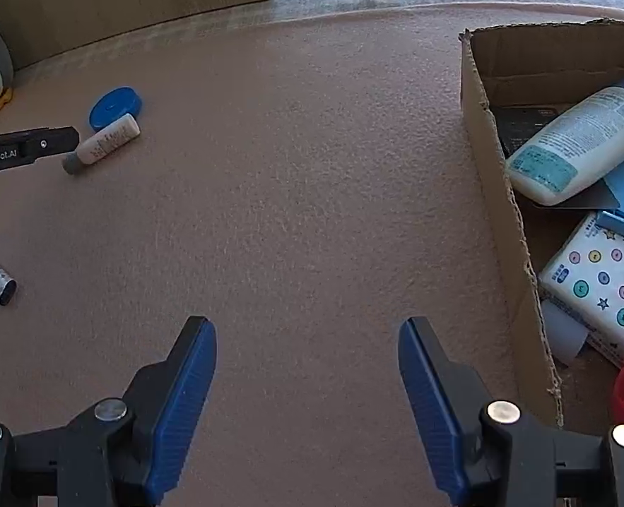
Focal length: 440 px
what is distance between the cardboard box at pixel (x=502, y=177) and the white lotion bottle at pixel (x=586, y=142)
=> 6.1 centimetres
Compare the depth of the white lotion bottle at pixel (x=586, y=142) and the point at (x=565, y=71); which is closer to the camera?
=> the white lotion bottle at pixel (x=586, y=142)
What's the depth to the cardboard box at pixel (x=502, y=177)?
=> 17.5 centimetres
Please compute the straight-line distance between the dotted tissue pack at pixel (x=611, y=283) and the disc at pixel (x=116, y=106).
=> 37.8 centimetres
